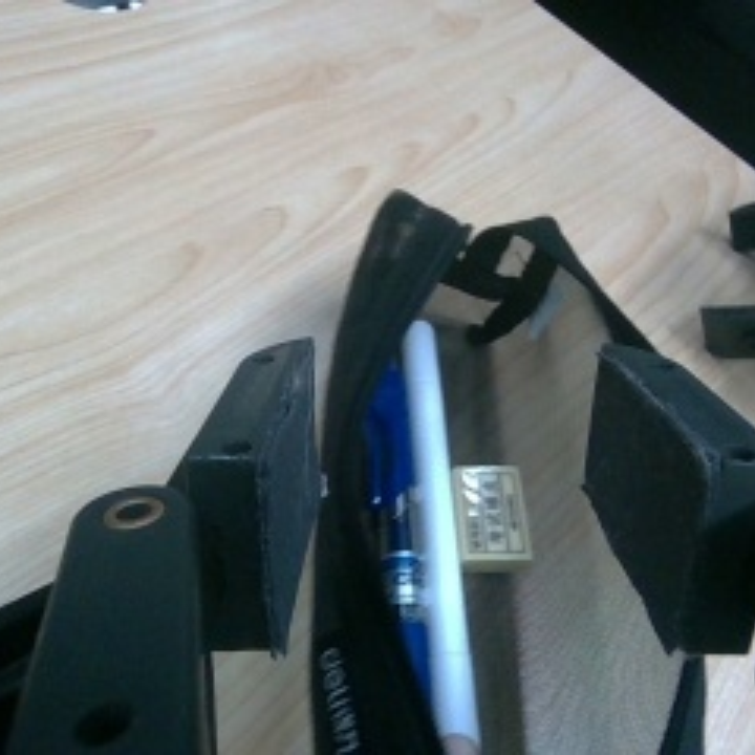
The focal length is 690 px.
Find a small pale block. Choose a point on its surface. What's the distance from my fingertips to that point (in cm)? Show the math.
Where the fingertips would meet: pixel (451, 423), depth: about 11.4 cm
Small pale block: pixel (489, 514), depth: about 21.5 cm
Forward = object depth - fingertip depth = 21.5 - 11.4 = 10.1 cm
Right of the fingertips: about 2.0 cm
Down from the fingertips: about 3.5 cm
Straight-line distance = sqrt(forward^2 + right^2 + down^2) = sqrt(10.1^2 + 2.0^2 + 3.5^2) = 10.9 cm
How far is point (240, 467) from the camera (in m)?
0.075
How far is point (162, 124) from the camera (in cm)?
28.9
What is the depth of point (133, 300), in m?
0.238
